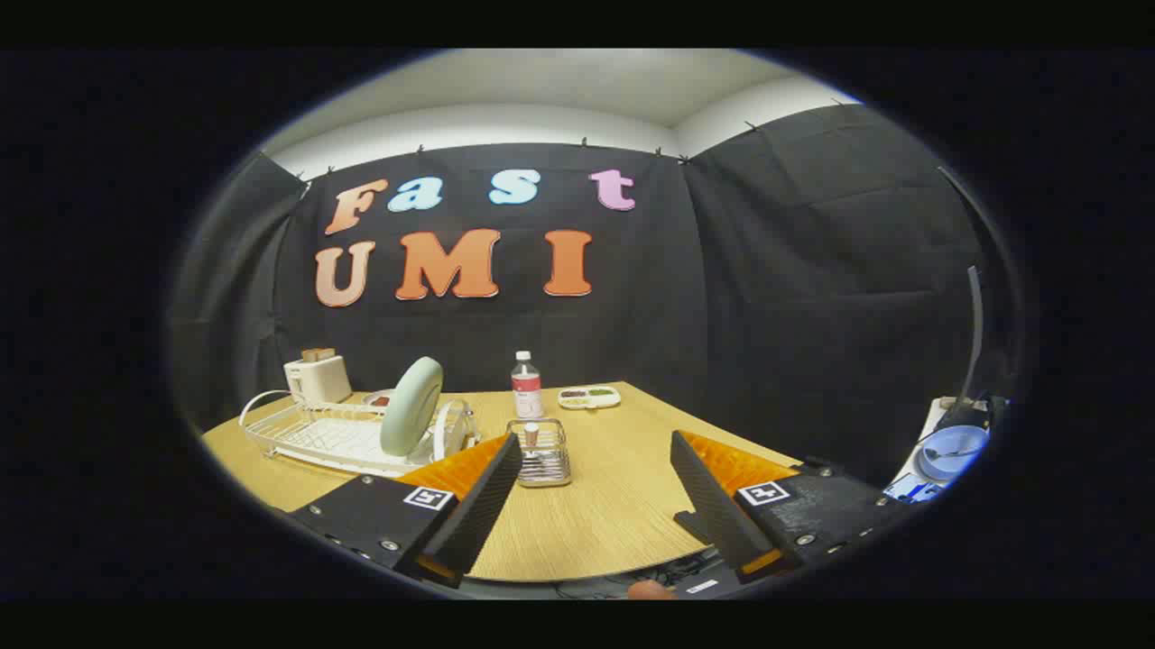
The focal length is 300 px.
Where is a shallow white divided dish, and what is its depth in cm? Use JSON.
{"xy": [588, 397], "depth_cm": 74.8}
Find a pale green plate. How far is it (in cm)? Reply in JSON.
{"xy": [411, 405], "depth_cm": 28.7}
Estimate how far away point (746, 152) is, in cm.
75.4
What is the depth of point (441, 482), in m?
0.088
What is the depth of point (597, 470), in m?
0.375
